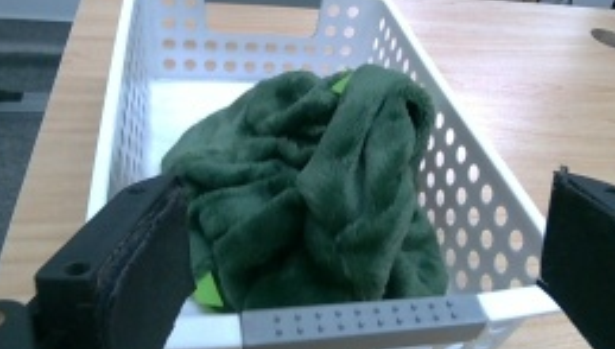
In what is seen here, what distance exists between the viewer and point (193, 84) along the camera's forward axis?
369 mm

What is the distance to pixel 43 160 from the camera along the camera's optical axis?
0.972 feet

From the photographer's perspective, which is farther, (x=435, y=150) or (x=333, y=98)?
(x=435, y=150)

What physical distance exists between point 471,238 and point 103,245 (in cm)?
20.6

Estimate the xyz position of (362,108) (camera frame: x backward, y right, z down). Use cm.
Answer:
(-21.6, 2.3, -2.8)

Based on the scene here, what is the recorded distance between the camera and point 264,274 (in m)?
0.22

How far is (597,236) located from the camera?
8.4cm

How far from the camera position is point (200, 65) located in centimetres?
36.5

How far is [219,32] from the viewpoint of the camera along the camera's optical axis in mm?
354

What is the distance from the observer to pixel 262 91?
0.948 feet

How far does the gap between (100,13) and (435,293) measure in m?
0.36

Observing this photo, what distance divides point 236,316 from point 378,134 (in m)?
0.10

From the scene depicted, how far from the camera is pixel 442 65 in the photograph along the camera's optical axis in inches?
17.97

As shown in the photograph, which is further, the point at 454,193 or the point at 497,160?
the point at 454,193

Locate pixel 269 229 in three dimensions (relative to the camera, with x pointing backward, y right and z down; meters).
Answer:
(-0.216, -0.016, 0.023)

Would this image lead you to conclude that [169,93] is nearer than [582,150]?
Yes

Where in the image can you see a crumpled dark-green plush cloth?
[309,186]

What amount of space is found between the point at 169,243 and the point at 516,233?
17.3cm
